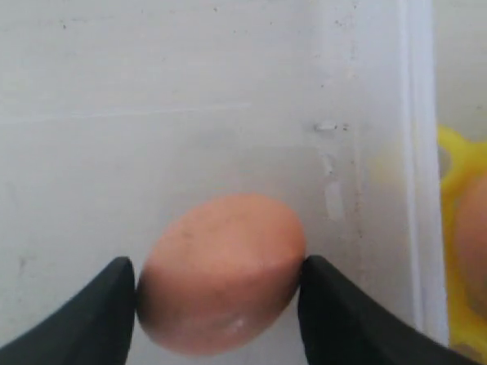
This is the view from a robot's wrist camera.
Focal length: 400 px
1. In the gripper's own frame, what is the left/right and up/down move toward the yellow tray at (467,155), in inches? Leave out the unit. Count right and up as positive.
(3.2, 1.3)
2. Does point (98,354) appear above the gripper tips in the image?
No
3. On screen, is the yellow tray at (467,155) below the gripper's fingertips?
No
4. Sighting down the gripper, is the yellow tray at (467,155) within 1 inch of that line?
No
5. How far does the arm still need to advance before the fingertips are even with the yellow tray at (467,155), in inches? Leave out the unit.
1.0
